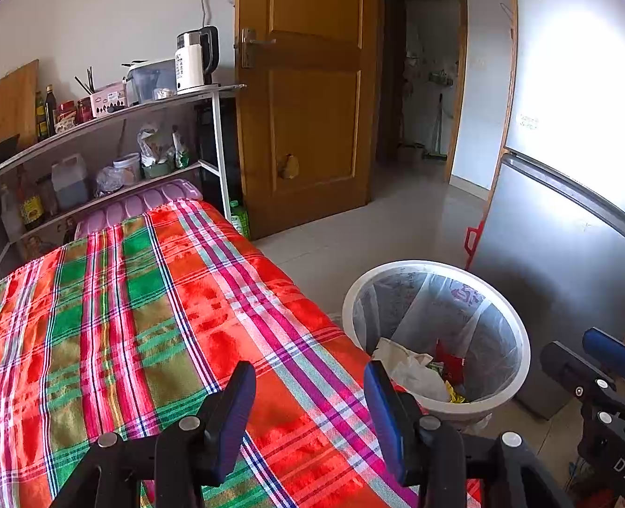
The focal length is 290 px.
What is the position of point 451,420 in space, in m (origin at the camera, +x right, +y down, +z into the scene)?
(0.131, 0.150, 0.210)

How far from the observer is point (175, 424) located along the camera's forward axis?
0.214 ft

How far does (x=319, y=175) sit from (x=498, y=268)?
100.4 cm

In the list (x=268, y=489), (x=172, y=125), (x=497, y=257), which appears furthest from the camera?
(x=172, y=125)

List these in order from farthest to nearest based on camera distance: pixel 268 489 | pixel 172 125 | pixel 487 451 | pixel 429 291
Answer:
pixel 172 125 > pixel 429 291 > pixel 268 489 > pixel 487 451

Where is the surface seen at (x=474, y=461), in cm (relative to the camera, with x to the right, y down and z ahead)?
(4.6, 5.5, 5.4)

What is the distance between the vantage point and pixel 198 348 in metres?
0.211

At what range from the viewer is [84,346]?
202 mm

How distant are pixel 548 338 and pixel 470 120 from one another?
6.901 ft

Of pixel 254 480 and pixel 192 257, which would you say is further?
pixel 192 257

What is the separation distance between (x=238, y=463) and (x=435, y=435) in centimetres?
13.1

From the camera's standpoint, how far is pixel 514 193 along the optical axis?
534mm

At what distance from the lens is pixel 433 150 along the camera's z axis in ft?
10.859

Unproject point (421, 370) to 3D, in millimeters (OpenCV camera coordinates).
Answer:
(141, 144, 325)

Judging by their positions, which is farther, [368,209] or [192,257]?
[368,209]

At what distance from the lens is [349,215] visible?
1.629 meters

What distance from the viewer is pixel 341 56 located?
1149 mm

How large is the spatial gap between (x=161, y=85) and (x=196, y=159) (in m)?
0.420

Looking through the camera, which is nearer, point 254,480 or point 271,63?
point 254,480

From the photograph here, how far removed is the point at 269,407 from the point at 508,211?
2.176 ft

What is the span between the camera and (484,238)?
642mm

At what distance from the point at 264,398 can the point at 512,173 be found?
668mm

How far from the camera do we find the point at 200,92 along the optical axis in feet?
2.610
